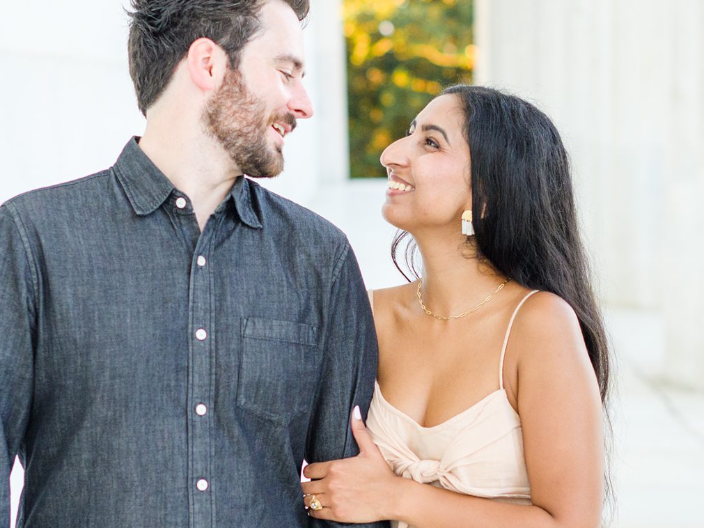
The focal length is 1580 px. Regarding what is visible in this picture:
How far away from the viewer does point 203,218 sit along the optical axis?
2707 millimetres

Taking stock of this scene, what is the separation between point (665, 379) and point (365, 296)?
11.0 metres

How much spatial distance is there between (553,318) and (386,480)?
55 cm

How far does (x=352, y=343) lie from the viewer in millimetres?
2802

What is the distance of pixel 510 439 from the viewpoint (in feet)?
10.4

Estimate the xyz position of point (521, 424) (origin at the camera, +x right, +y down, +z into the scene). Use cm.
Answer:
(34, 32, 315)

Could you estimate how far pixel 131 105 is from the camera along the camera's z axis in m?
10.8

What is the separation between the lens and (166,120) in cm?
274

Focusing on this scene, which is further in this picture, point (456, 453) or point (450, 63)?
point (450, 63)

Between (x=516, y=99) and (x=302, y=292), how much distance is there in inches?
33.0

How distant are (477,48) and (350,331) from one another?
43.4m

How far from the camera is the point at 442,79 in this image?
190 ft

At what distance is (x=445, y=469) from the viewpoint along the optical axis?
3138 mm

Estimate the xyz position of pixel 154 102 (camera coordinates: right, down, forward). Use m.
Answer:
(-0.34, -0.28, 2.79)

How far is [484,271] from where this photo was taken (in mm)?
3316

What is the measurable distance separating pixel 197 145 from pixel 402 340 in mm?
840

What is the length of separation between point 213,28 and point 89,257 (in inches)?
17.3

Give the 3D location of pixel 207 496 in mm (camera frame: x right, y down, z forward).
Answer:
(-239, 384, 2613)

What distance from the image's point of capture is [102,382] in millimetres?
2598
